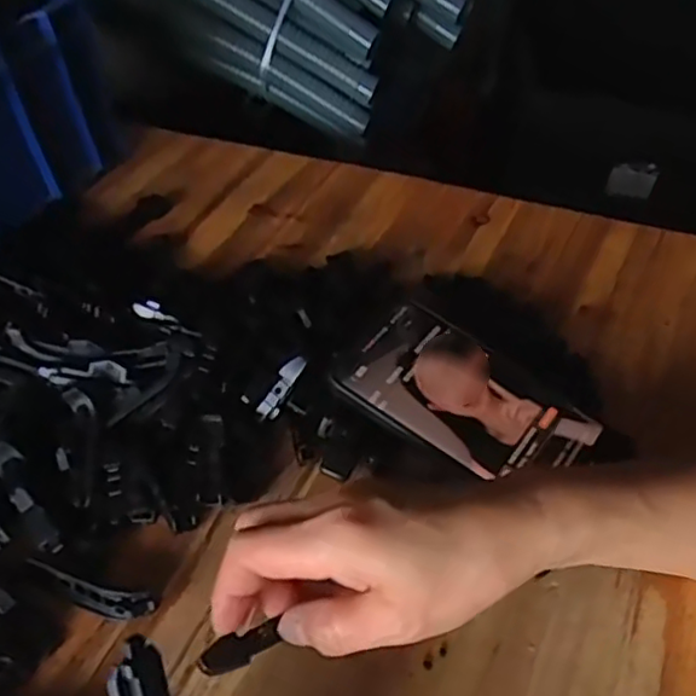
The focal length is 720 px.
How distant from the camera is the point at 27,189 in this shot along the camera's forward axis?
60.8 cm

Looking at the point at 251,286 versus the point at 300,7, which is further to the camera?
the point at 300,7

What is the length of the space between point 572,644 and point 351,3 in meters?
0.699

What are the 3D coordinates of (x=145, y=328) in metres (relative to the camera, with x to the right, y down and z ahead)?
(-0.117, -0.008, 0.458)

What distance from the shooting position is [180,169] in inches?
26.71

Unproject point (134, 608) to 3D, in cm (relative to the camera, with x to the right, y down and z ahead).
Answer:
(-10.1, 12.6, 34.7)

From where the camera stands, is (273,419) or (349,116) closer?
(273,419)

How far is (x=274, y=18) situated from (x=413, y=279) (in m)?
0.408

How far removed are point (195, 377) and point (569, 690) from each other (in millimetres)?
265

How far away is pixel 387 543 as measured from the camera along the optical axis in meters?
0.255

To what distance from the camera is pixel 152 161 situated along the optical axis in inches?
27.20

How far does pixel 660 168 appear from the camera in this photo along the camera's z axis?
4.008 feet

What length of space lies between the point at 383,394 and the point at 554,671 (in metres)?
0.167

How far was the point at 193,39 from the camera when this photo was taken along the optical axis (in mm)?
832

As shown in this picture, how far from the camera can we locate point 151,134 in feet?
2.376

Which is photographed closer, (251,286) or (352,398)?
(352,398)

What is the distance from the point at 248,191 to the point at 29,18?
180 mm

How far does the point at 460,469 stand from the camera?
37.2cm

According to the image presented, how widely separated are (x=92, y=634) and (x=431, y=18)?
0.764 meters

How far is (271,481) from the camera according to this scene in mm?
407

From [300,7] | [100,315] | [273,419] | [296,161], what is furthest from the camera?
[300,7]

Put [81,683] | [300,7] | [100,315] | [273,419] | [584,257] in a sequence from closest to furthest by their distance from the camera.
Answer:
1. [81,683]
2. [273,419]
3. [100,315]
4. [584,257]
5. [300,7]

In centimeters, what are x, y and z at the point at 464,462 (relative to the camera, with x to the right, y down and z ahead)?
(6.2, 6.1, 37.0)
